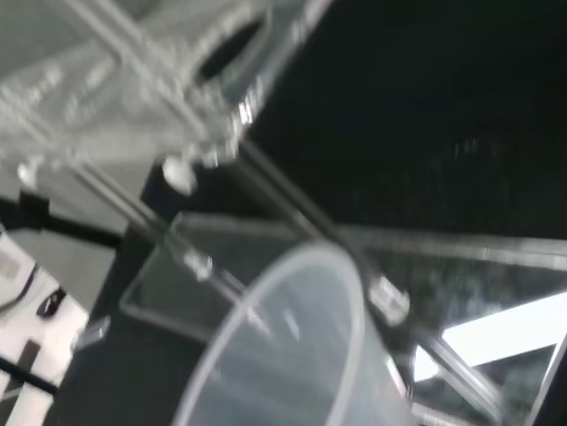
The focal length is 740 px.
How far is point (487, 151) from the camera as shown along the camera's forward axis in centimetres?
43.5

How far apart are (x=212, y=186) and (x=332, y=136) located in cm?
13.5

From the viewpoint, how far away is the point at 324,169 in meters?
0.551

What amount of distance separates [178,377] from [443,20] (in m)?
0.327

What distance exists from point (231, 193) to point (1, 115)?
20.8 centimetres

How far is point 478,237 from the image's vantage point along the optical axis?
39.7cm

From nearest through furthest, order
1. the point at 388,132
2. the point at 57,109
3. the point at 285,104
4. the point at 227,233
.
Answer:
the point at 57,109 → the point at 388,132 → the point at 227,233 → the point at 285,104

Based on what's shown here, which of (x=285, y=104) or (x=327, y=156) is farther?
(x=285, y=104)

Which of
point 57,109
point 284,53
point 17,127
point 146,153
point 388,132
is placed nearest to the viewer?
point 284,53

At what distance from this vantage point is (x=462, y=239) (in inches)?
15.85

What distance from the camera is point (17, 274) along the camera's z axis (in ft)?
9.659

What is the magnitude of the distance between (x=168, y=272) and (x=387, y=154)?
209 millimetres

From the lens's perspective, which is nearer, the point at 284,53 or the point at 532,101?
the point at 284,53

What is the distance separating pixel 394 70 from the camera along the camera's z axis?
0.570 m

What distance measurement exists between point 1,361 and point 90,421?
1.836ft

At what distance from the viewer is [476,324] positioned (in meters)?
0.358

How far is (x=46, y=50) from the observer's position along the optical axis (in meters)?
1.448

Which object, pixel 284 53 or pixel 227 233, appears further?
pixel 227 233

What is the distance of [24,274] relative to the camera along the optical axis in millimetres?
2963

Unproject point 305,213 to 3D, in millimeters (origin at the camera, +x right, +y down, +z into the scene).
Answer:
(10, 0, 347)

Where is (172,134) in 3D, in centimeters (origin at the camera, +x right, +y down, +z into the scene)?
(-3.8, -2.7, 25.4)

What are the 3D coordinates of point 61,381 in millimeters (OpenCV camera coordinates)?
(-184, 140, 626)

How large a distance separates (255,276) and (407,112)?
156 mm
